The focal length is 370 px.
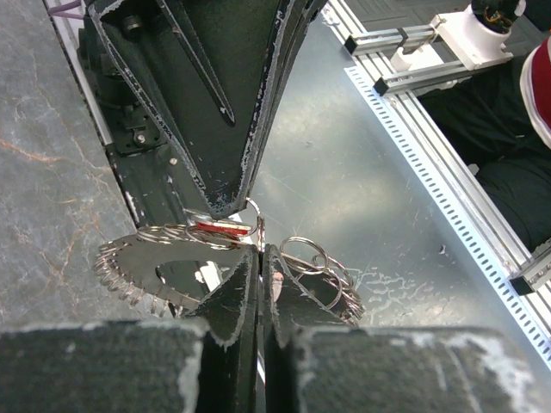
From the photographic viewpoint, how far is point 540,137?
771 mm

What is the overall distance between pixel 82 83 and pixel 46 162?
138 mm

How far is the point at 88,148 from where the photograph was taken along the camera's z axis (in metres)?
0.492

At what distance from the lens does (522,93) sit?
78.4 centimetres

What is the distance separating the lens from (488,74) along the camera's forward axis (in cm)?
86.3

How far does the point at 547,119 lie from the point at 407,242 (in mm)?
436

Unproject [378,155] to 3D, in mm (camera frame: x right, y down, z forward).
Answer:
(178, -89, 653)

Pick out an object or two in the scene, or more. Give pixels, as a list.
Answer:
- keyring (145, 267)

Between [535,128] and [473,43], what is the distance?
0.738 ft

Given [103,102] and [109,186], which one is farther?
[103,102]

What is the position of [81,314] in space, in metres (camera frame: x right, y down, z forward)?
(-0.215, 0.120, 0.403)

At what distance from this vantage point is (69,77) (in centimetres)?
53.1

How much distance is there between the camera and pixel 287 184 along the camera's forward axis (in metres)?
0.566

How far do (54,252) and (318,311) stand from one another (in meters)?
0.432

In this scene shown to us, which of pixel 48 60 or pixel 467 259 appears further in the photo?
pixel 467 259

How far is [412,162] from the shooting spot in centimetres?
67.2

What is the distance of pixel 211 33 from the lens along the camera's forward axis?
0.400ft

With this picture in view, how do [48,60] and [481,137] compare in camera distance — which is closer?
[48,60]
